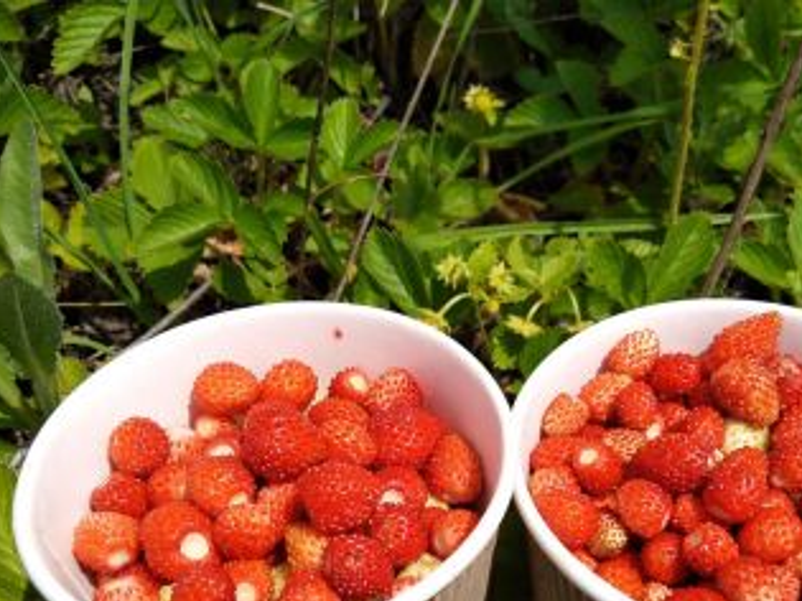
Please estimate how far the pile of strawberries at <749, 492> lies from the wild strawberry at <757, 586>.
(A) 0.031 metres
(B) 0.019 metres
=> B
